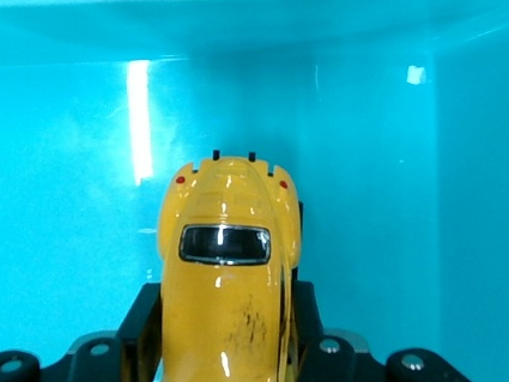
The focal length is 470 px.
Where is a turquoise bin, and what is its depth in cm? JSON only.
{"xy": [434, 111], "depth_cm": 23.1}
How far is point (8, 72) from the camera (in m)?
0.220
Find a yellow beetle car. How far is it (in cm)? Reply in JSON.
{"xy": [231, 213], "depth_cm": 14.5}
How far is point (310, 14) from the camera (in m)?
0.156
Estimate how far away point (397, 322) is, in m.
0.241
